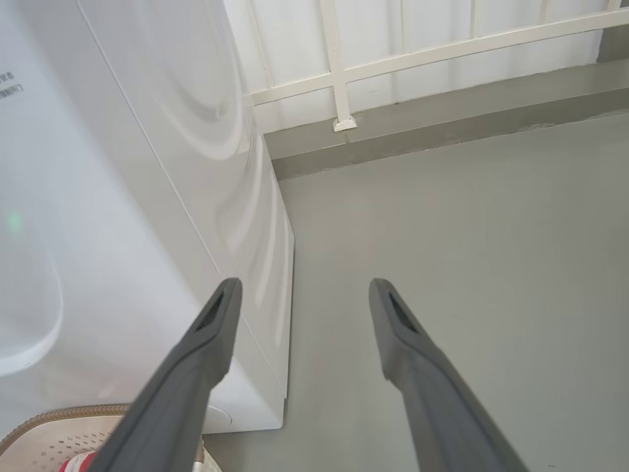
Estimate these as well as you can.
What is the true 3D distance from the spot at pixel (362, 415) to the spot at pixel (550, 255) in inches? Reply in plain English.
The straight-line distance between the spot at pixel (362, 415) and the spot at pixel (550, 255) is 18.2 inches.
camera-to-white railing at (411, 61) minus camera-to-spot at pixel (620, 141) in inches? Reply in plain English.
The white railing at (411, 61) sits deeper in the scene than the spot at pixel (620, 141), by 8.2 inches.
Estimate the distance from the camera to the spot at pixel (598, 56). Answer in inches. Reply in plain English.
The camera is separated from the spot at pixel (598, 56) by 45.1 inches.
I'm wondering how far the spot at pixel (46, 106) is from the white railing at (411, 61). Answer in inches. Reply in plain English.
Straight-line distance, the white railing at (411, 61) to the spot at pixel (46, 106): 43.9 inches.
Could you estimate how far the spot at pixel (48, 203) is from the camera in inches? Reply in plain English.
The distance from the camera to the spot at pixel (48, 203) is 8.0 inches.
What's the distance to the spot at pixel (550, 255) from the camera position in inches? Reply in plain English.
The spot at pixel (550, 255) sits 24.2 inches from the camera.
